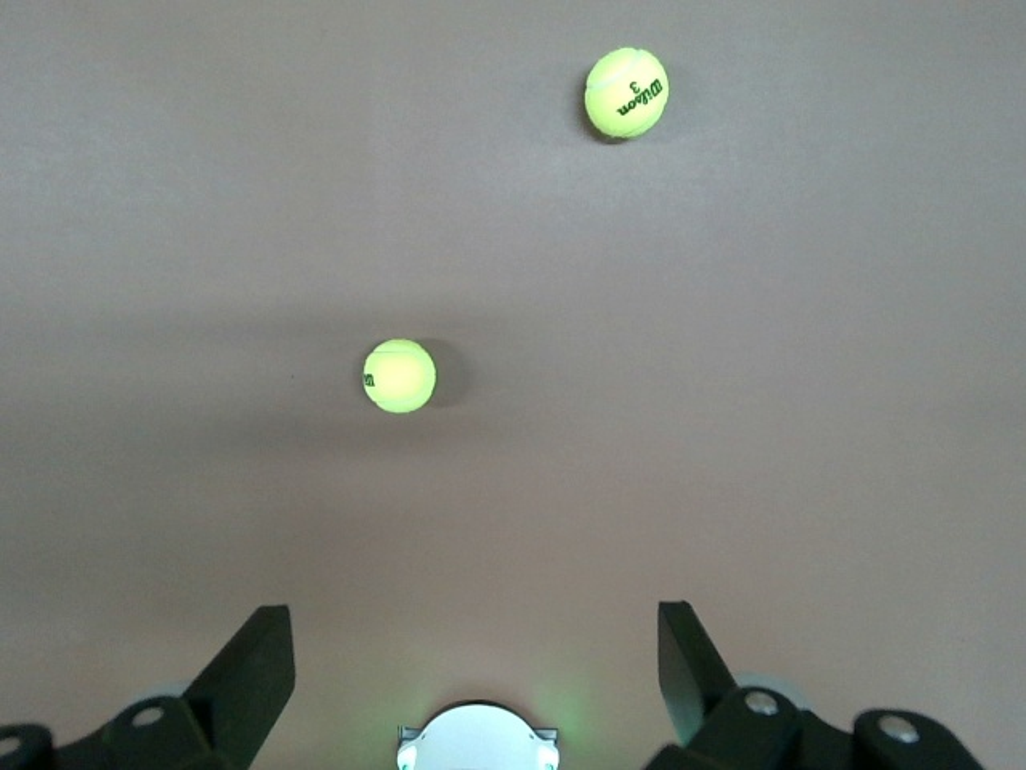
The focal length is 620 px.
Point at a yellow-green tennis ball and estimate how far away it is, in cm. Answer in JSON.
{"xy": [629, 87], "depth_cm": 49.1}
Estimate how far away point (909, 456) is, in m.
0.638
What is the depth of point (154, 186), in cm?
56.9
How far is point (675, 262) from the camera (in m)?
0.587
